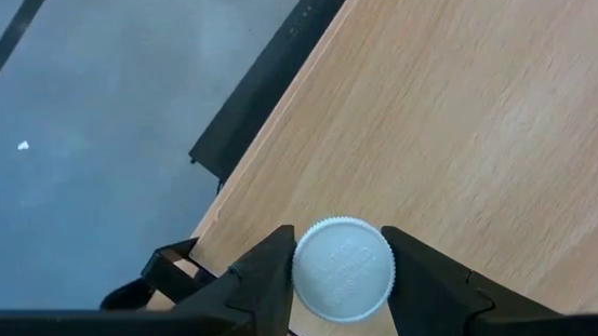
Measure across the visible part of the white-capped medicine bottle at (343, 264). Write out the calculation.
True span ≈ 2.6 cm
Edges: (343, 216), (343, 322)
Span in the image = 322 - 216 = 106 px
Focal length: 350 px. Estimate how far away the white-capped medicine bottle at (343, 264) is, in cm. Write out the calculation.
Distance = focal length * true span / span in the image = 350 * 2.6 / 106 = 8.6 cm
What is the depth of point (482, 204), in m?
0.141
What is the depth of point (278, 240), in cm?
9.2
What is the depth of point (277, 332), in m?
0.074
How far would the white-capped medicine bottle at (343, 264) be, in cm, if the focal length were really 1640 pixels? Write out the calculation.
Distance = focal length * true span / span in the image = 1640 * 2.6 / 106 = 40.2 cm
